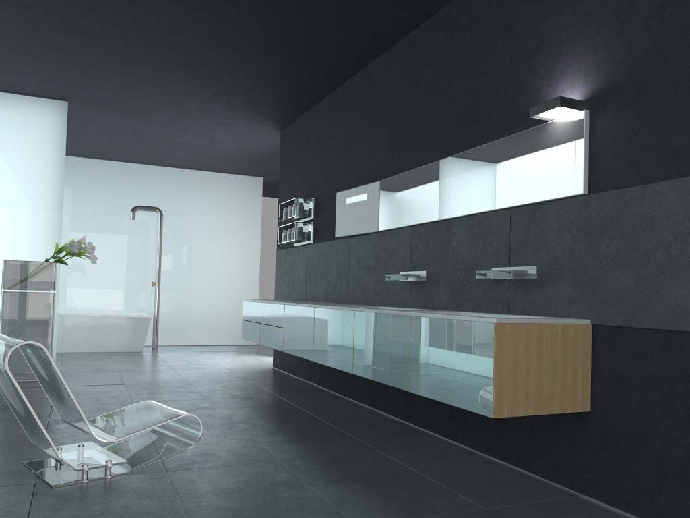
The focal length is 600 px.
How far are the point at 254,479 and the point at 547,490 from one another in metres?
1.85

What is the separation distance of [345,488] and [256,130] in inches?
280

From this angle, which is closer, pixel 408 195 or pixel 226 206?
pixel 408 195

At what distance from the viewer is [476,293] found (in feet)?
15.5

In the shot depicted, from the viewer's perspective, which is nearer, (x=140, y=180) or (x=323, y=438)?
(x=323, y=438)

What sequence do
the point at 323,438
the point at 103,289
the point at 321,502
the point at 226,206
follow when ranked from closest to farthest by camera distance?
the point at 321,502
the point at 323,438
the point at 103,289
the point at 226,206

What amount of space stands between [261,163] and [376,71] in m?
5.90

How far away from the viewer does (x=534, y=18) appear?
4.26 meters

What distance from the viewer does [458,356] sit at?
12.0 feet

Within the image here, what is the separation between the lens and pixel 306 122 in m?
8.53

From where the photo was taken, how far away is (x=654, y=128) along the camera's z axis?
333 cm

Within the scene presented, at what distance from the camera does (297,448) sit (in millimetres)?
4587

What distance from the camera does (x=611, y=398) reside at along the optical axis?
351cm

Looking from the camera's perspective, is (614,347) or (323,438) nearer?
(614,347)

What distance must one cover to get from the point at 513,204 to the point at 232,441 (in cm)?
283

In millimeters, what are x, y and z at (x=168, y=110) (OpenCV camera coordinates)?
(-2568, -2345, 8706)

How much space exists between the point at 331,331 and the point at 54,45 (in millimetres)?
4360

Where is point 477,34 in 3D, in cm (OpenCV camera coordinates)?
(108, -194, 488)

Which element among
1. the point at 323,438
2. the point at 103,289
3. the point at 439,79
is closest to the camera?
the point at 323,438

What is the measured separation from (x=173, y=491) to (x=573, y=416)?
2500mm

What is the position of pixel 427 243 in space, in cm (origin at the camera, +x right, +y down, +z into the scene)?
(75, -25, 540)

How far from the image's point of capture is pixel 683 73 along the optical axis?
3.18 meters

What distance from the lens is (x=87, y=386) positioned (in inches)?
283
